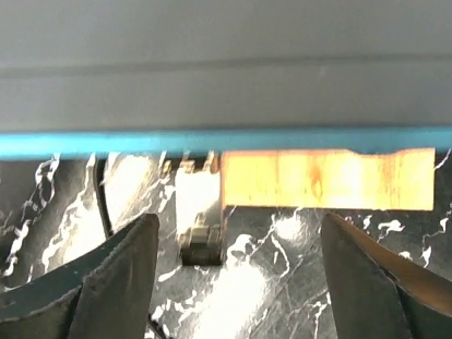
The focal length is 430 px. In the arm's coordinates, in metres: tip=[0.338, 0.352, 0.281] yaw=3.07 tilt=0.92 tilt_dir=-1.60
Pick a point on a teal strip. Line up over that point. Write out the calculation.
Teal strip: pixel (240, 142)
Spot straight below the gripper: (258, 203)
Error right in the picture ≈ 0.004 m
Error up in the picture ≈ 0.023 m
Picture right, in the arm's axes = (cos(yaw), sin(yaw)) = (cos(3.07), sin(3.07)) = (-0.997, 0.072)
Picture up, in the arm's axes = (-sin(yaw), cos(yaw)) = (-0.072, -0.997)
Move = error right × picture right + error up × picture up = 0.004 × (-0.997, 0.072) + 0.023 × (-0.072, -0.997) = (-0.006, -0.023) m
New position = tip + move = (0.338, 0.352) + (-0.006, -0.023) = (0.332, 0.329) m
Length of the move = √((-0.006)² + (-0.023)²) = 0.024 m
Lined up already (within 0.02 m)? 0.024 ≥ 0.02, so no
